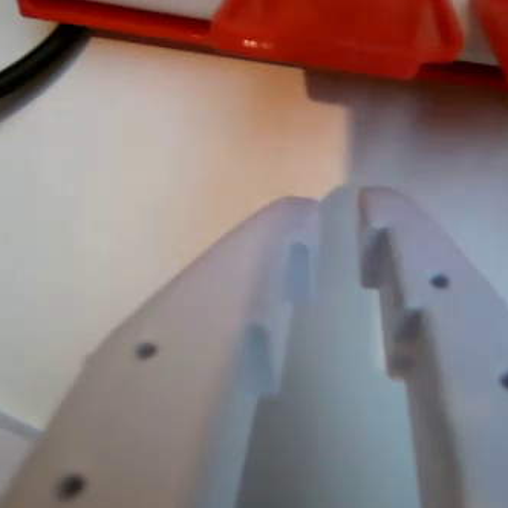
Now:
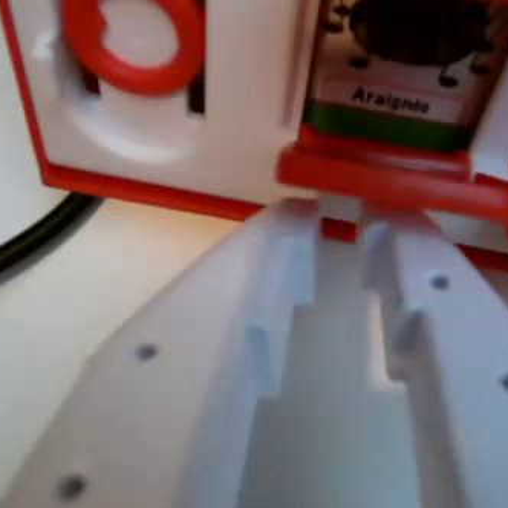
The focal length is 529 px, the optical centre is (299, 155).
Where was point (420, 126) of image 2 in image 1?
out of view
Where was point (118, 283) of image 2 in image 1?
[103, 124]
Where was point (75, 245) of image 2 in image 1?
[59, 89]
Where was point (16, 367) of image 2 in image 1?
[6, 206]
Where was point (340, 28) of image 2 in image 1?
out of view
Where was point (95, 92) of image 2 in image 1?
out of view
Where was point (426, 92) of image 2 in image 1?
out of view
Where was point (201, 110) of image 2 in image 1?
out of view
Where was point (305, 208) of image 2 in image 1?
on the gripper
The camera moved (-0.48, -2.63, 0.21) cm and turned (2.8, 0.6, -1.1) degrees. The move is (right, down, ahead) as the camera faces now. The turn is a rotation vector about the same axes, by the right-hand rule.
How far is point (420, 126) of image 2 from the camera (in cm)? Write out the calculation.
In image 1: out of view, so can't triangulate
Depth by eye ≈ 8.3 cm
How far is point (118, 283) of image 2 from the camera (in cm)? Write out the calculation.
In image 1: (103, 124)
Lens distortion: small
Without the rotation = (103, 124) rotated by (-2.8, -0.6, 1.1) degrees = (97, 146)
Shift in y = 146 - 283 = -137 px
Pixels from centre = 146 - 155 = -9 px
Depth = (focal length · move down - pixels from centre · move ahead) / shift = (529 · (-2.63) - (-9) · 0.21) / (-137) = (-1391.27 - (-1.89)) / (-137) = -1389.38 / (-137) = 10.1 cm
